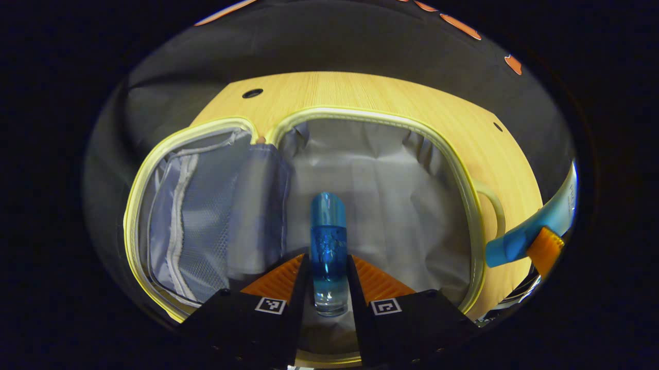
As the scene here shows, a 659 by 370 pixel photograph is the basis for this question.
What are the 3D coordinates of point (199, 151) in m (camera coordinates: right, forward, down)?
(-0.199, 0.190, -0.065)

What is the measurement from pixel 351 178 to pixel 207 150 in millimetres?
218

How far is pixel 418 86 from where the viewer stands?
38.1 centimetres

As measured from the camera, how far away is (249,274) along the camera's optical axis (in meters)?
0.096

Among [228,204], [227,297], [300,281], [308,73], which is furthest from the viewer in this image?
[308,73]

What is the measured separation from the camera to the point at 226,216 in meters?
0.144

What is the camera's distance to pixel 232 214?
0.119 meters

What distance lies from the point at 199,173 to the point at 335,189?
0.634 ft

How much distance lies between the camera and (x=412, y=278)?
0.144 meters

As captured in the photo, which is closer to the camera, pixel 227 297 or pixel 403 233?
pixel 227 297

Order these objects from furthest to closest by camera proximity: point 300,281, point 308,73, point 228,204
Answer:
point 308,73, point 228,204, point 300,281

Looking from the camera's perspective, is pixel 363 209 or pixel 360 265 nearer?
pixel 360 265

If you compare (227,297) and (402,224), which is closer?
(227,297)

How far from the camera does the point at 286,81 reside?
0.360 metres

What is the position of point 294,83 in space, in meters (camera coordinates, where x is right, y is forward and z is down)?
(-0.094, 0.354, -0.323)

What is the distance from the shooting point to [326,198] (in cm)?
15.1

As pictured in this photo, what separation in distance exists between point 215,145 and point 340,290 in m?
0.257

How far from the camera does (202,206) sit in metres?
0.151

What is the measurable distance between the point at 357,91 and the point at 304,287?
43.4cm

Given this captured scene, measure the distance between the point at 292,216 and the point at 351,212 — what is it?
68 millimetres

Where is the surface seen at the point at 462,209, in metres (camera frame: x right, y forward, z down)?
(0.151, 0.140, 0.027)

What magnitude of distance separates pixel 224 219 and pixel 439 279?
253 mm

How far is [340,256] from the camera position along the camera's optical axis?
5.01 inches
